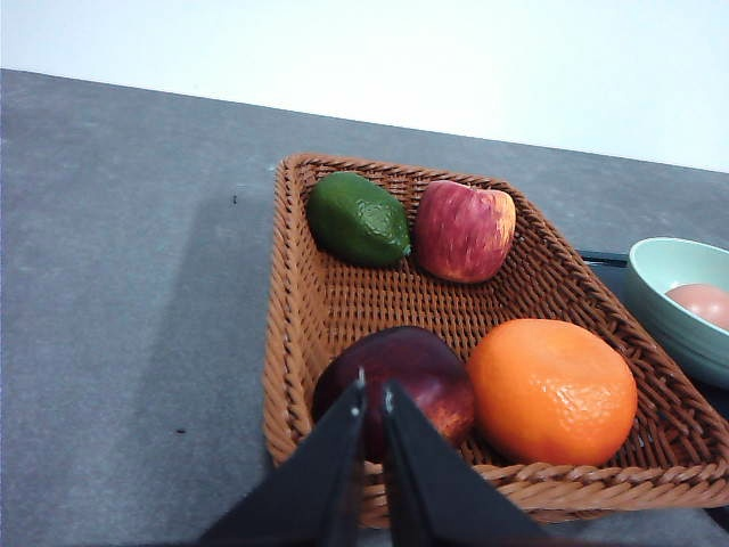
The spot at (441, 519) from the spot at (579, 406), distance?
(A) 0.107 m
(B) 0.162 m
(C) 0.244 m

(B) 0.162 m

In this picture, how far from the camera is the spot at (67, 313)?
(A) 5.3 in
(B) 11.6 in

(B) 11.6 in

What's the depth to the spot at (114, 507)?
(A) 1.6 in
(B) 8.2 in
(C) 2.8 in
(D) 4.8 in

(B) 8.2 in

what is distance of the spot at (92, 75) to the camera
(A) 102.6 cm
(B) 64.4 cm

(B) 64.4 cm

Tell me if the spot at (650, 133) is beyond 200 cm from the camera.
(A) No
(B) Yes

(A) No

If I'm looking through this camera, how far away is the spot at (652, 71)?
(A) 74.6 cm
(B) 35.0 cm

(A) 74.6 cm

